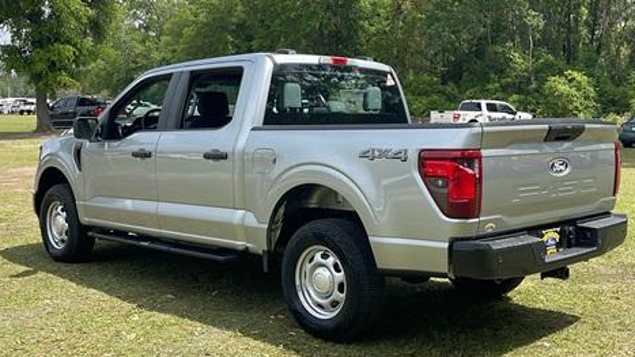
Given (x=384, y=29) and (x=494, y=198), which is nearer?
(x=494, y=198)

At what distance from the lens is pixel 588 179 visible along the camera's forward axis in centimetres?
512

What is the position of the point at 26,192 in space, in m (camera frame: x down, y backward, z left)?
(0.24, -13.73, 5.23)

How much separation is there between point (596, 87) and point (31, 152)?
30.9 metres

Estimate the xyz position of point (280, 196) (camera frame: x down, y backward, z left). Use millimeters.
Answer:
(125, -5361, 260)

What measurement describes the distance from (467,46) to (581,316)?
1667 inches

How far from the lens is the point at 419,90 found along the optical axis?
46937 mm

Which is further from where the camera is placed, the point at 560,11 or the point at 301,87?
the point at 560,11

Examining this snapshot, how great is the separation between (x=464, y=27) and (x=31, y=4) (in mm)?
24447

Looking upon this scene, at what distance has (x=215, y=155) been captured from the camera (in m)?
5.81

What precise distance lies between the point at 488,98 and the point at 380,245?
41.2 meters

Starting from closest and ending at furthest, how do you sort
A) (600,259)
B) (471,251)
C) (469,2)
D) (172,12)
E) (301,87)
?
(471,251), (301,87), (600,259), (469,2), (172,12)

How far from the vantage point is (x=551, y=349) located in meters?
4.95

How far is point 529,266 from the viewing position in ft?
15.0

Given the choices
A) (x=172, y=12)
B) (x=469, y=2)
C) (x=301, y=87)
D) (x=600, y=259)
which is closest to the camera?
(x=301, y=87)

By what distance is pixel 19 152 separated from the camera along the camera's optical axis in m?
24.3

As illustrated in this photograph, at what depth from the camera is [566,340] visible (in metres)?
5.14

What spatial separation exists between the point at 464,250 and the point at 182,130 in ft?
9.28

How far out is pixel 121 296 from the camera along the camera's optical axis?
646 centimetres

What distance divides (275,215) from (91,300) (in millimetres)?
1932

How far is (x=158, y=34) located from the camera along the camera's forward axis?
75290 millimetres

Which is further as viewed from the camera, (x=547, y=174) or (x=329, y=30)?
(x=329, y=30)

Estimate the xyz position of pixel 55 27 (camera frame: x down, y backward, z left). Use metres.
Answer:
(-6.70, -33.67, 11.63)
